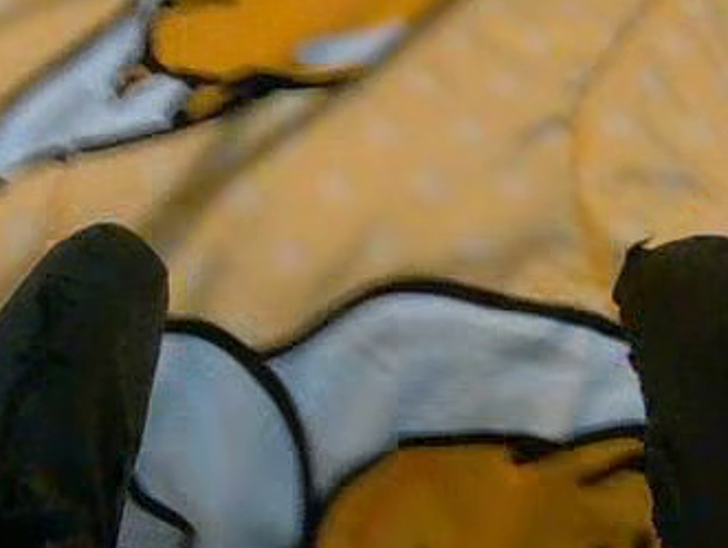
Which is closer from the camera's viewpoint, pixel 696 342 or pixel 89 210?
pixel 696 342

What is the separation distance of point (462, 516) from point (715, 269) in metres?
0.200

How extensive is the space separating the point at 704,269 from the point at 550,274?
17.4 cm

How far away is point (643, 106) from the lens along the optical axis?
0.947ft

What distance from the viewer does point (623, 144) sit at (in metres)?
0.279

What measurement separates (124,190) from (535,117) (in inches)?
5.23

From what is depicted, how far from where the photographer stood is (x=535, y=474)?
0.896 ft

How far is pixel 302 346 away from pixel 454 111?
0.092 metres

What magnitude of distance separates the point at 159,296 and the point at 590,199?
19.2 cm

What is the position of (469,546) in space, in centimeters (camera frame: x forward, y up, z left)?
(28.2, -8.3, -3.2)

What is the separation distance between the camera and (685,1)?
0.338 meters

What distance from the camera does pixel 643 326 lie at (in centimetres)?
10.1

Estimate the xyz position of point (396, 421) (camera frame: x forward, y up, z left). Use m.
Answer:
(0.271, -0.043, -0.009)

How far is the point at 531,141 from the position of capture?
11.17 inches

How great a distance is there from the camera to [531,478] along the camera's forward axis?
0.273 m

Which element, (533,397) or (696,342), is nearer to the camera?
(696,342)

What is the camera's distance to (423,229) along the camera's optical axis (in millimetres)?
269

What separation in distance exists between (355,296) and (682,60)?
0.144 metres

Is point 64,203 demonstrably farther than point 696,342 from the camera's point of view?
Yes

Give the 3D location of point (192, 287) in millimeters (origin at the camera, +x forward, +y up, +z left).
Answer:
(264, -4, 51)

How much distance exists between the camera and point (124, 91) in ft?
0.913
